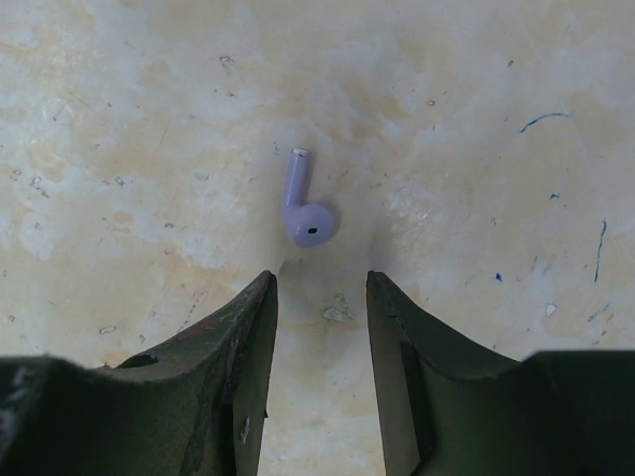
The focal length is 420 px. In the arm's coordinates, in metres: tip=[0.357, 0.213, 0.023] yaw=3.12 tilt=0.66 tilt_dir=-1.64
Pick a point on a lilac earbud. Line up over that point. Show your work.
Lilac earbud: pixel (309, 222)
Going straight down, the gripper lands at: (324, 273)
Offset right in the picture: about -0.005 m
Offset up in the picture: about 0.020 m
Picture right, in the arm's axes = (cos(yaw), sin(yaw)) = (cos(3.12), sin(3.12)) = (-1.000, 0.022)
Picture up, in the arm's axes = (-sin(yaw), cos(yaw)) = (-0.022, -1.000)
Move = offset right * picture right + offset up * picture up = -0.005 * (-1.000, 0.022) + 0.020 * (-0.022, -1.000) = (0.005, -0.020) m
New position = tip + move = (0.357, 0.213) + (0.005, -0.020) = (0.362, 0.193) m
Distance to move = sqrt(0.005^2 + (-0.020)^2) = 0.021 m
Lined up before moving (within 0.02 m)? 0.021 >= 0.02, so no
